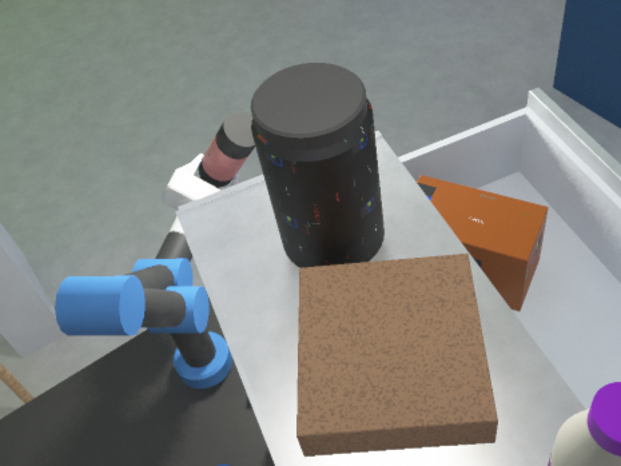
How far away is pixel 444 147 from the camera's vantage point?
69.1 cm

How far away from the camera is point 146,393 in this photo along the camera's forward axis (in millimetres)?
1063

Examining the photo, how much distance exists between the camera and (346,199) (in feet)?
1.639

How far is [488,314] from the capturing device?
52.2 centimetres

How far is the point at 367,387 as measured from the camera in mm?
460

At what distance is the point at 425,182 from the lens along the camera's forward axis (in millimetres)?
665

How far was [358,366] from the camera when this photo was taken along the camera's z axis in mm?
471

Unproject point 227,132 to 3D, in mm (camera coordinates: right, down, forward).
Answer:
(-122, -148, 1053)

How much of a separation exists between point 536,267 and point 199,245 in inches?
12.72

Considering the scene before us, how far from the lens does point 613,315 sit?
630mm

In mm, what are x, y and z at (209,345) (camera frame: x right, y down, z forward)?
(-146, 162, 1020)

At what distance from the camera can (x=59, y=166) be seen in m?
2.763

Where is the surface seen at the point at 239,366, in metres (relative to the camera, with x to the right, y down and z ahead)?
(-0.052, 0.100, 0.525)
